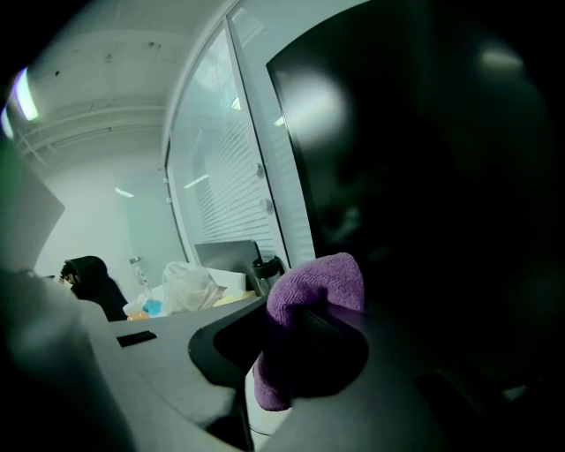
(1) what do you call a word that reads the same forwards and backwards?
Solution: a palindrome
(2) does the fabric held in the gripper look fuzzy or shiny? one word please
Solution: fuzzy
(3) Quick one: depth of the point at (291, 315) (m)? Number only.
Solution: 0.08
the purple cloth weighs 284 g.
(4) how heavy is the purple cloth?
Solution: 284 g
(5) How much more remote from the camera is the point at (177, 290) than the point at (334, 133) (m)? Number only.
Solution: 0.29
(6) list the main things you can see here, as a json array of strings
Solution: ["purple cloth", "black gripper", "large black screen", "desk", "plastic bag", "glass partition", "ceiling lights"]
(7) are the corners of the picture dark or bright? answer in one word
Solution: dark
